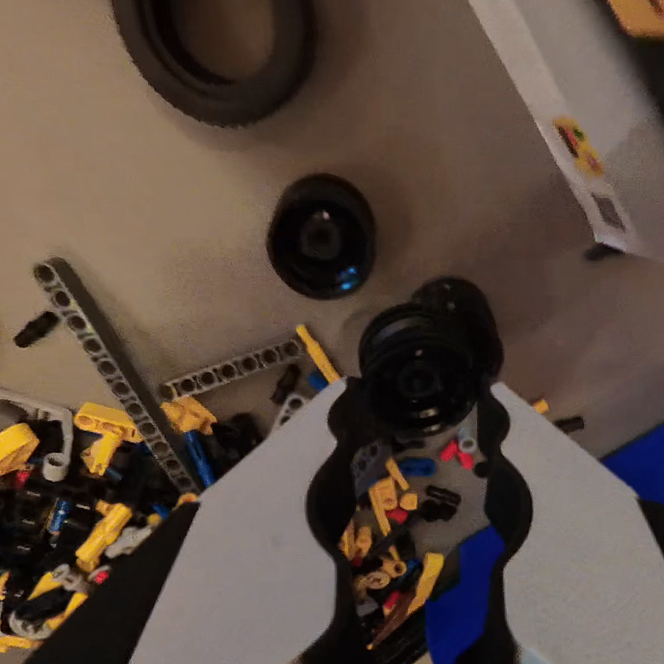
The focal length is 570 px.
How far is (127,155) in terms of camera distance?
0.611ft

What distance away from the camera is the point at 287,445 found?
0.354 ft

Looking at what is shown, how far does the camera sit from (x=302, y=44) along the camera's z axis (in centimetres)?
15.1

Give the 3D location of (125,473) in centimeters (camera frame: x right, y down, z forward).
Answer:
(-7.6, 5.6, 22.4)

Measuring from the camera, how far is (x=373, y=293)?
201 mm

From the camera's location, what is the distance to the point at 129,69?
0.176 metres

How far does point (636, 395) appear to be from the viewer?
0.214 m

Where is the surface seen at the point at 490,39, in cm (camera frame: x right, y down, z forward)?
(4.4, -7.6, 16.5)

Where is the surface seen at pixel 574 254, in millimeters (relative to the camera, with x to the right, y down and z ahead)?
(83, -25, 189)

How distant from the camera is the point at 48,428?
0.747 ft

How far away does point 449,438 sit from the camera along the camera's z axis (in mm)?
227

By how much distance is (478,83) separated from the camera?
17.0 cm
